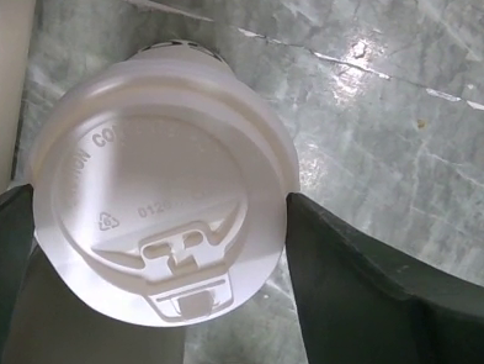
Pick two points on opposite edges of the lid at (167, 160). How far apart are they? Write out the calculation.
Actual size ≈ 8.4 cm
Endpoints: (129, 321), (191, 60)
Size in pixels = √((191 − 129)² + (321 − 60)²) = 268 px
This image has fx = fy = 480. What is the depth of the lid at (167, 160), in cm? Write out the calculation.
Depth = focal length × actual size / size in pixels = 480 × 8.4 / 268 = 15.0 cm
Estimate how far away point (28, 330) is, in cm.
20.2
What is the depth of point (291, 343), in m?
0.326
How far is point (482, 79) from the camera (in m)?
0.243
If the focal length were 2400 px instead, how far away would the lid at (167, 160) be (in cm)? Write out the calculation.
Depth = focal length × actual size / size in pixels = 2400 × 8.4 / 268 = 75.2 cm
